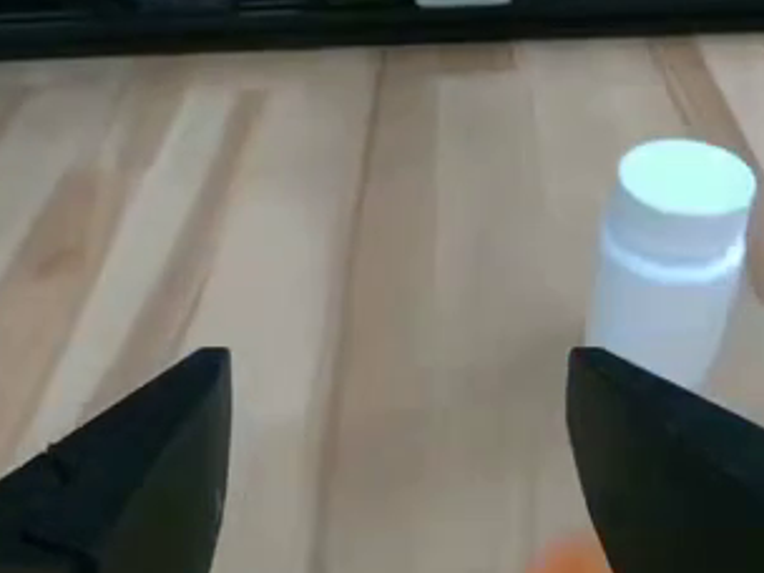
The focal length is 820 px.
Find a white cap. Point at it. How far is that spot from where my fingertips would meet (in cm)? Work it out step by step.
Where the fingertips would meet: pixel (416, 393), depth ≈ 10.9 cm
White cap: pixel (677, 217), depth ≈ 21.2 cm
Ahead = object depth - fingertip depth = 21.2 - 10.9 = 10.3 cm
Right of the fingertips ≈ 7.8 cm
Down from the fingertips ≈ -2.8 cm
Distance = √(ahead² + right² + down²) = √(10.3² + 7.8² + (-2.8)²) = 13.2 cm
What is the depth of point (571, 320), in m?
0.28
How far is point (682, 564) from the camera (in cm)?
8.0
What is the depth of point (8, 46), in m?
0.48
